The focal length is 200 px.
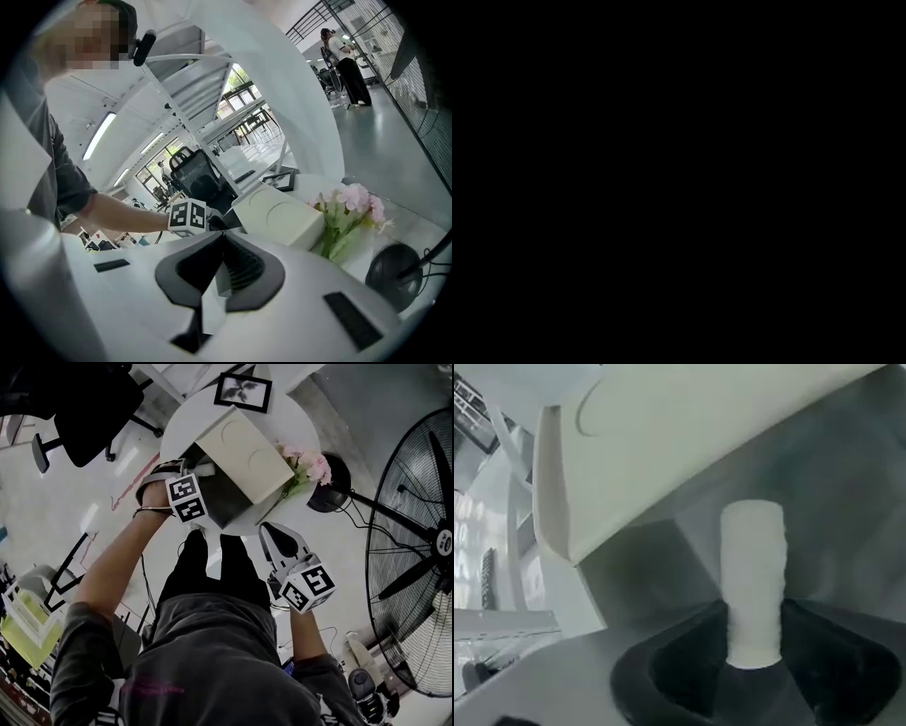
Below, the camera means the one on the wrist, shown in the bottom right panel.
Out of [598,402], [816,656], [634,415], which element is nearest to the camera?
[816,656]

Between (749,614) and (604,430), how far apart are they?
14.1 centimetres

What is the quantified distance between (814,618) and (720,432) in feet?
0.32

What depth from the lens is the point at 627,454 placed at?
0.11 m

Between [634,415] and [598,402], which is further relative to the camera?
[598,402]

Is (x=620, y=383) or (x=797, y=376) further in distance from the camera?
(x=620, y=383)

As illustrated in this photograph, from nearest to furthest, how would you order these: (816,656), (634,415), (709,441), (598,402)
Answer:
1. (816,656)
2. (709,441)
3. (634,415)
4. (598,402)

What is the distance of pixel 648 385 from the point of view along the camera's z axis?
4.47 inches

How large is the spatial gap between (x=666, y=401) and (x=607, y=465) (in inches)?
2.03

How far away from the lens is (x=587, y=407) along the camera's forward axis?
0.14 metres

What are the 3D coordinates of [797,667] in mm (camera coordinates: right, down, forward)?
(49, 62, 78)

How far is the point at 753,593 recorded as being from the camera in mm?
97

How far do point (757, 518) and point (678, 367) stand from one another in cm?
11.9

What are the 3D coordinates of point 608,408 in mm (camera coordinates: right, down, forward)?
(-57, -91, 124)

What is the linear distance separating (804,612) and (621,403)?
0.17 metres

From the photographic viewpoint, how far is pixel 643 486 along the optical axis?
0.10 metres

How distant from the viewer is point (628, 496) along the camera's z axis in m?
0.10

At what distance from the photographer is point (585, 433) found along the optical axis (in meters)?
0.13

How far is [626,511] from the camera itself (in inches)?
4.02

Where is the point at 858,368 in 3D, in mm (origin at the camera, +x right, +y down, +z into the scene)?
(97, -103, 53)

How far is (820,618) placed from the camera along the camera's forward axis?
69 mm

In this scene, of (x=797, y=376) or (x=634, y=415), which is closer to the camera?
(x=797, y=376)
